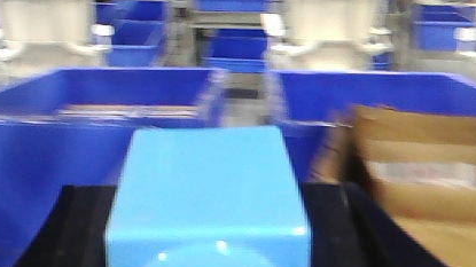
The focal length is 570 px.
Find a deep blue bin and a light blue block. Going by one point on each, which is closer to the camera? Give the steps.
Deep blue bin: pixel (190, 93), depth ≈ 107.3 cm
Light blue block: pixel (209, 236), depth ≈ 8.2 cm
Depths: 8.2 < 107.3
Answer: light blue block
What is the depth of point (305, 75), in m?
1.007
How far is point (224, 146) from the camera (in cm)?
10.6
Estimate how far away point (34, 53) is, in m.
2.283
